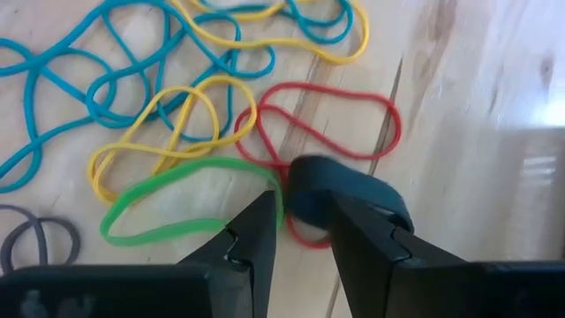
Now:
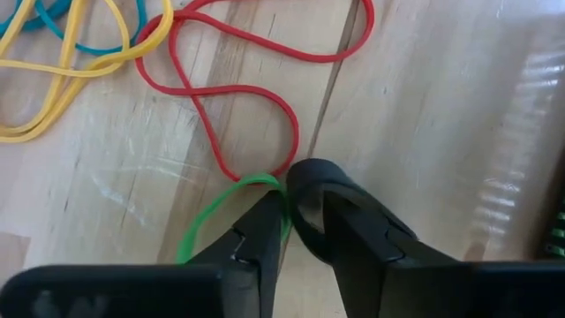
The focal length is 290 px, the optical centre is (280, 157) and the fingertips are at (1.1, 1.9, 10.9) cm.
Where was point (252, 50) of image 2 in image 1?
[312, 140]
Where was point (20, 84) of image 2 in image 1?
[130, 161]
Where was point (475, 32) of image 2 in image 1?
[480, 141]
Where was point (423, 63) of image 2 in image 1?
[441, 163]
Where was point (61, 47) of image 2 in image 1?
[171, 134]
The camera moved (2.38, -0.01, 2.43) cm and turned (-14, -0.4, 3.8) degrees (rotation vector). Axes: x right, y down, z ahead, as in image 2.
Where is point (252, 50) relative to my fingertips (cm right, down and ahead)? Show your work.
Match in image 1: (312, 140)
Lens distortion: small
With the camera's turn undone = (312, 140) rotated by (14, 0.4, -3.8) degrees = (312, 64)
Shift in x = 312 - 252 = 60 px
Pixels from centre = 312 - 280 = 32 px
Depth = (focal length * move right - pixels from centre * move ahead) / shift = (290 * 2.38 - 32 * 2.43) / 60 = (690.2 - 77.76) / 60 = 612.44 / 60 = 10.2 cm
Right of the camera = (x - centre x) * depth / focal length = (252 - 280) * 10.2 / 290 = -1.0 cm
Down from the camera = (y - centre y) * depth / focal length = (50 - 157) * 10.2 / 290 = -3.8 cm
From the fingertips = (right, down, depth) - fingertips = (-1.0, -3.8, 10.2) - (1.1, 1.9, 10.9) = (-2.1, -5.7, -0.7) cm
Would the fingertips close on that exact spot? no
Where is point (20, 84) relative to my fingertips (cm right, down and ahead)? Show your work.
Match in image 1: (130, 161)
Lens distortion: small
With the camera's turn undone = (130, 161) rotated by (14, 0.4, -3.8) degrees = (127, 99)
Shift in x = 127 - 20 = 107 px
Pixels from centre = 127 - 280 = -153 px
Depth = (focal length * move right - pixels from centre * move ahead) / shift = (290 * 2.38 - (-153) * 2.43) / 107 = (690.2 - (-371.79)) / 107 = 1061.99 / 107 = 9.9 cm
Right of the camera = (x - centre x) * depth / focal length = (20 - 280) * 9.9 / 290 = -8.9 cm
Down from the camera = (y - centre y) * depth / focal length = (84 - 157) * 9.9 / 290 = -2.5 cm
From the fingertips = (right, down, depth) - fingertips = (-8.9, -2.5, 9.9) - (1.1, 1.9, 10.9) = (-10.0, -4.4, -1.0) cm
Would the fingertips close on that exact spot? no
